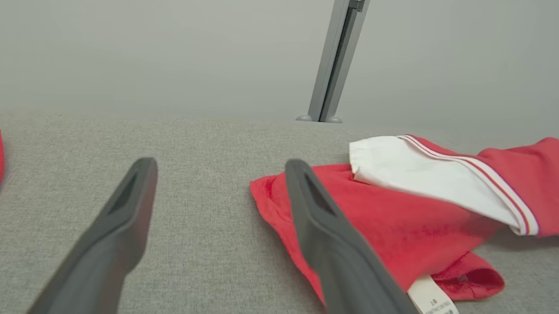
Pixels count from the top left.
the garment at x=411, y=218 z-depth (inches) = 9.7
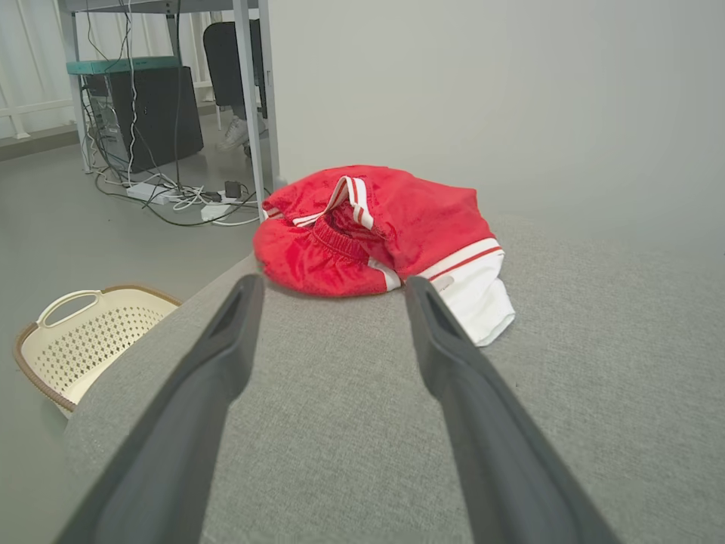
pixel x=512, y=224 z-depth (inches) = 17.8
